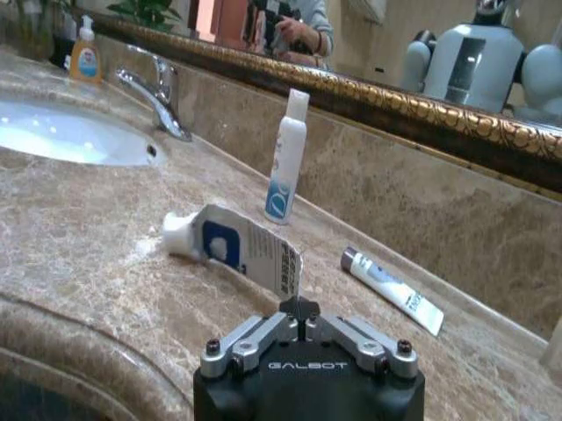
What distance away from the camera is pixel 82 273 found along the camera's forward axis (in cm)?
21.7

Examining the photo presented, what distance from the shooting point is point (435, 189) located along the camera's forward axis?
16.23 inches

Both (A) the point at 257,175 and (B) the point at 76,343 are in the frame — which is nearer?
(B) the point at 76,343

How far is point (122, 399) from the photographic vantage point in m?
0.167

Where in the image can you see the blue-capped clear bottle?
(286, 159)

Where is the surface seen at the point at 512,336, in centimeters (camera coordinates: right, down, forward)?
(26.9, 10.7, 33.5)

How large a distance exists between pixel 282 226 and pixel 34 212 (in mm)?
269

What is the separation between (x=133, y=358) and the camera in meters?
0.173

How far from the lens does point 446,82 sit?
3.517 ft

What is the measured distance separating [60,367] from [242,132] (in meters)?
0.520

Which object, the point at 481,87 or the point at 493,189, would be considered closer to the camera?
the point at 493,189

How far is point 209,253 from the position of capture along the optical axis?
27.0cm

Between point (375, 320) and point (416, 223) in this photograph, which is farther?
point (416, 223)

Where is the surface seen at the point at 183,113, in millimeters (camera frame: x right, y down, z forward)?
(-271, -208, 784)

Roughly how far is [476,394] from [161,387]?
238 millimetres

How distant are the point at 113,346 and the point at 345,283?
226 mm

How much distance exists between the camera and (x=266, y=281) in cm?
24.7

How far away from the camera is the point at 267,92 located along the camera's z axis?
0.603 metres
